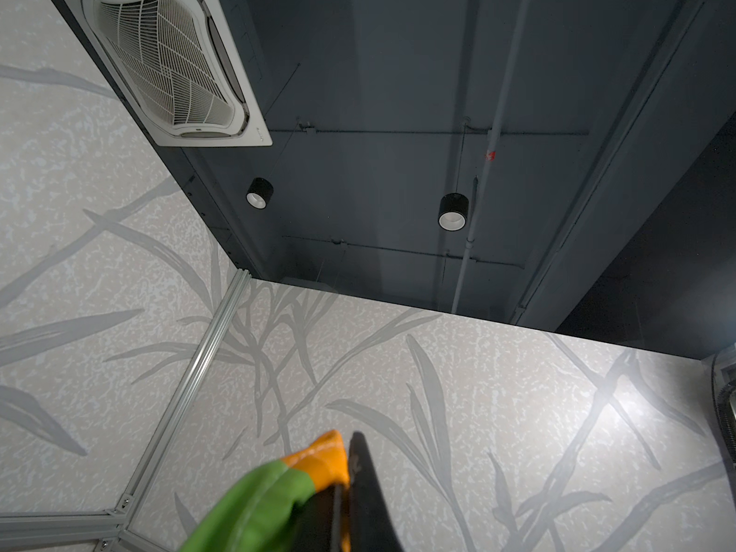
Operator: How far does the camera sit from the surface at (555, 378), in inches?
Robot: 26.4 in
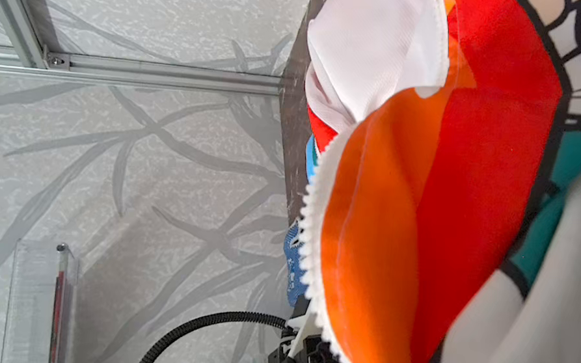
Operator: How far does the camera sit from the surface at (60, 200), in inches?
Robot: 32.6 in
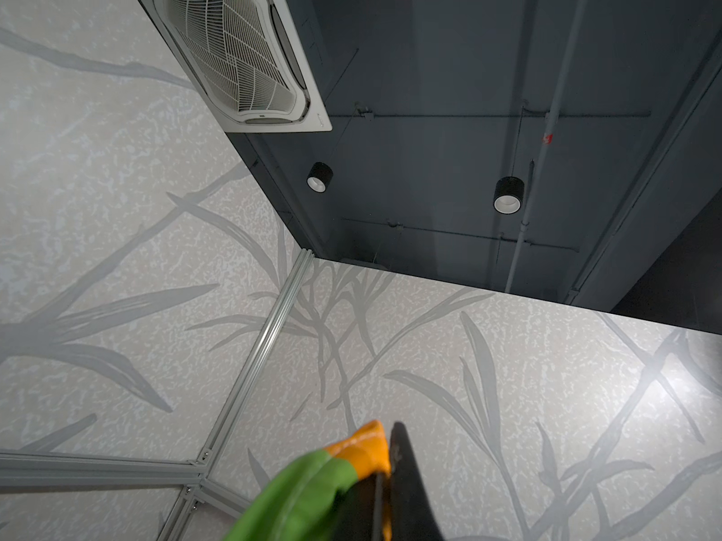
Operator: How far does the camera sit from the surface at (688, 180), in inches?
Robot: 69.3 in
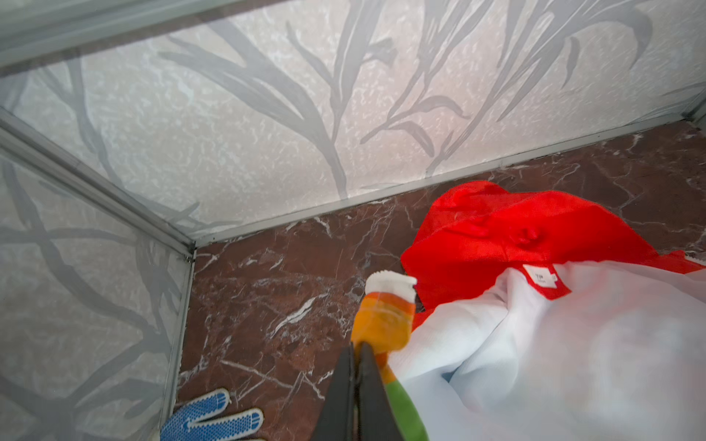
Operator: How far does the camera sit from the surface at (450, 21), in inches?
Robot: 13.4 in
